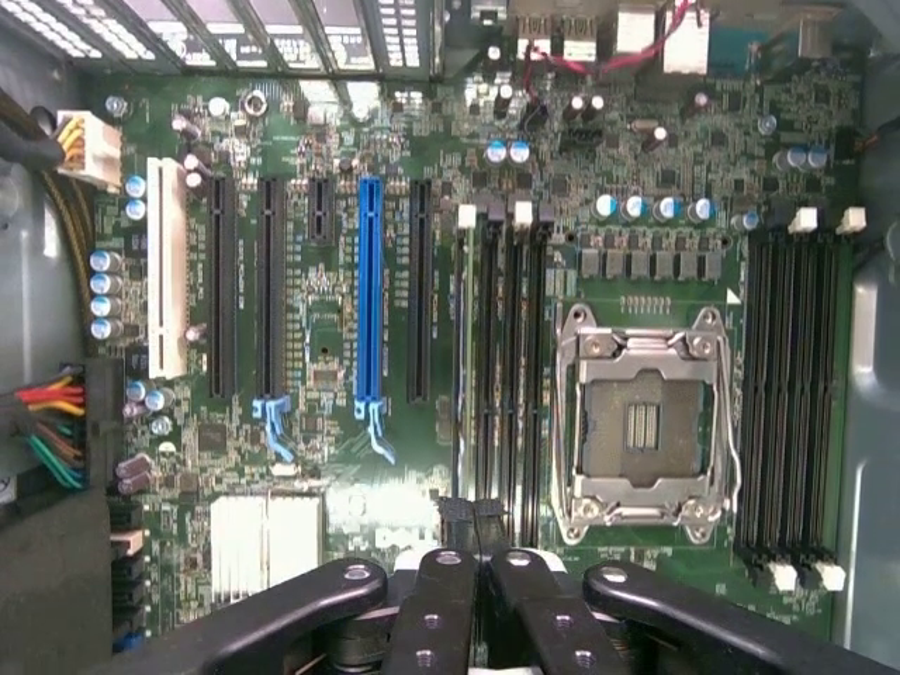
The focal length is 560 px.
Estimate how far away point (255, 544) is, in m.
0.226
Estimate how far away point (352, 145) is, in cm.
22.9
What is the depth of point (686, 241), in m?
0.234
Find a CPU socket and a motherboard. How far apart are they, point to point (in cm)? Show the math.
CPU socket: pixel (644, 456), depth ≈ 23.6 cm
Motherboard: pixel (557, 296), depth ≈ 23.4 cm
Difference in the image plane ≈ 7.8 cm
Depth difference = 23.6 − 23.4 = 0.2 cm
Distance = √(difference in the image plane² + depth difference²) = √(7.8² + 0.2²) = 7.8 cm
